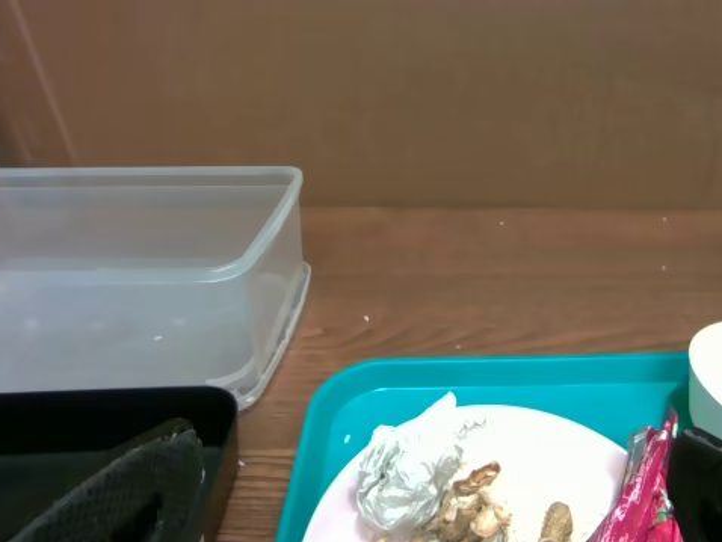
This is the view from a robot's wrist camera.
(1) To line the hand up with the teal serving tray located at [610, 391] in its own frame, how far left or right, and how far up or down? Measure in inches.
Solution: Right 4.7 inches / down 5.8 inches
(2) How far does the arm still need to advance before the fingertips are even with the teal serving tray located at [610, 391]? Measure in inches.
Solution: 7.7 inches
